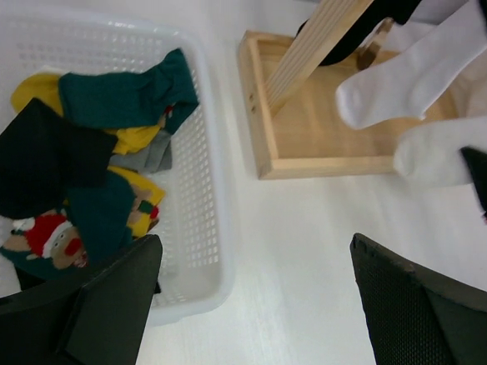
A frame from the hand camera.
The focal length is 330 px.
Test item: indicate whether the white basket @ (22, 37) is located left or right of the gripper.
left
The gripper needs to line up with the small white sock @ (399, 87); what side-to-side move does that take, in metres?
right: 0.185 metres
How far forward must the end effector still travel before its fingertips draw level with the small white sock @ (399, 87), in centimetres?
roughly 29.5 centimetres
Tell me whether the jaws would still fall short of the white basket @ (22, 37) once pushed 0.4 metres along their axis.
no
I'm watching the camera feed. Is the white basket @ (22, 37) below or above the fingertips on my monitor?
above
